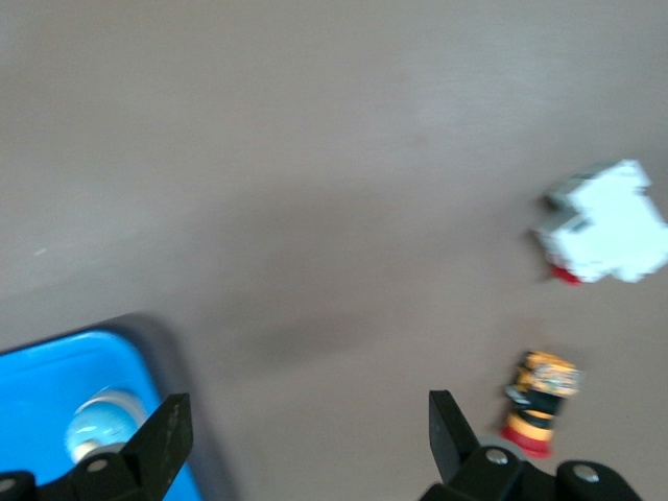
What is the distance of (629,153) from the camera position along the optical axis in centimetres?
29.3

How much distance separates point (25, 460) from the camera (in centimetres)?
38.0

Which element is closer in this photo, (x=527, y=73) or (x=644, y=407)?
(x=527, y=73)

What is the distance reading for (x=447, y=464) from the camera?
123 millimetres

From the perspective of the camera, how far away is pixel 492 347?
1.083 ft

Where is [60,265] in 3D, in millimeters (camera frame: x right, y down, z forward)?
(-235, 11, 340)

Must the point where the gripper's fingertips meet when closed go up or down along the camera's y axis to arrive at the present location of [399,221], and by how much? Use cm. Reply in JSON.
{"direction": "up", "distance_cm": 8.3}

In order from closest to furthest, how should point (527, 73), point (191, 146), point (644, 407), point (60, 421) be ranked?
point (527, 73) → point (191, 146) → point (644, 407) → point (60, 421)

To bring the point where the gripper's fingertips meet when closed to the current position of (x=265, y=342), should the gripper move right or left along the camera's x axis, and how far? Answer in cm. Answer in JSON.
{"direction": "left", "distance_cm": 4.9}

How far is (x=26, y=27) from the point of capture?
0.990 feet

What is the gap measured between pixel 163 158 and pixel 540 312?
0.323 m

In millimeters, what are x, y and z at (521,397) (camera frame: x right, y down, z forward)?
(145, 114, 315)

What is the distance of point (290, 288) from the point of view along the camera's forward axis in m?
0.331

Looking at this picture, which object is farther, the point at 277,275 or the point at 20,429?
the point at 20,429

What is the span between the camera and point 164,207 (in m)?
0.324

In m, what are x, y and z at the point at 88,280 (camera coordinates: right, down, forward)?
(-0.211, 0.024, 0.341)

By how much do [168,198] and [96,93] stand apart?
0.313ft

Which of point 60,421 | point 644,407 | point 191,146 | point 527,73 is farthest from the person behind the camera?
point 60,421

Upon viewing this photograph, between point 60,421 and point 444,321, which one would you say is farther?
point 60,421

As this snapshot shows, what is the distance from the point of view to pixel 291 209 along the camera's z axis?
0.317 m

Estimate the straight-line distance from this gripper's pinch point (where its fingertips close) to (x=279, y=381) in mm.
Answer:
197

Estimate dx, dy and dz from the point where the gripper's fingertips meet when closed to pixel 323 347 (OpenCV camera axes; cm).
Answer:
(-0.1, 2.0, 17.7)

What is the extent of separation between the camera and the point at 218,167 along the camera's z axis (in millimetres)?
315

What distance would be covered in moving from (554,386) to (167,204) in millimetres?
334

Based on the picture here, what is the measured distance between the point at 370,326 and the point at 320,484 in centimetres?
16.4

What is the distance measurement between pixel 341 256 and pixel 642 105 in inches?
9.55

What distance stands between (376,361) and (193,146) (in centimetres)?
22.8
